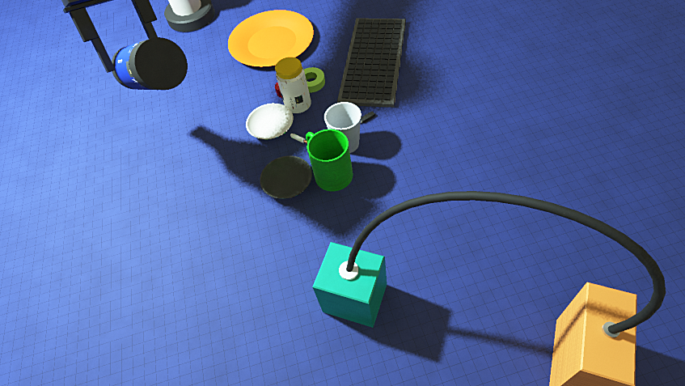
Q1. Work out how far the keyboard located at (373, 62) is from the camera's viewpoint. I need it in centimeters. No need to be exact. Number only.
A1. 113

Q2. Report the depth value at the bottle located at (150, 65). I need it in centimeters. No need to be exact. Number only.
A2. 70

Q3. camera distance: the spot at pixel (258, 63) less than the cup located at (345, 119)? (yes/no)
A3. no

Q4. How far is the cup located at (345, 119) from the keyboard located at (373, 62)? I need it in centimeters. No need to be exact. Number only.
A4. 22

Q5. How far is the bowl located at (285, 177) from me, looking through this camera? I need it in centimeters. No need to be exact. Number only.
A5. 98

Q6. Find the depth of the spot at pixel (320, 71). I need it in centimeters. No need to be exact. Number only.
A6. 113

